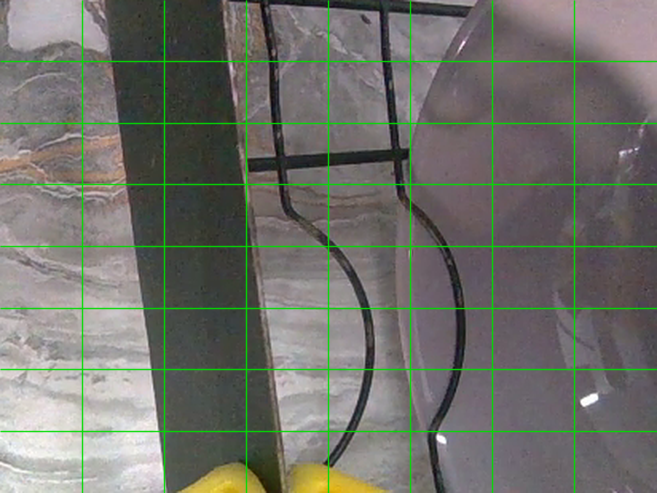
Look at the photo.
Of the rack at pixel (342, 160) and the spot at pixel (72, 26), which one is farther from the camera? The rack at pixel (342, 160)
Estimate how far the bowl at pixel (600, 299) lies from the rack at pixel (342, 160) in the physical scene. 83 millimetres
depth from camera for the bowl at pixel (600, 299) 184 millimetres
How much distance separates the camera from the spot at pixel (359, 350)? 180 millimetres
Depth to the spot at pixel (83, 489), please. 135 millimetres
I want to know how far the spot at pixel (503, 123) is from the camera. 165 millimetres
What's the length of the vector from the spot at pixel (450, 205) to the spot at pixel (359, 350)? 48 millimetres
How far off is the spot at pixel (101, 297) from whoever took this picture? 140 millimetres
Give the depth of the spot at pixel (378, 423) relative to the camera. 182 millimetres
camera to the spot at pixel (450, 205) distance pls 168 millimetres
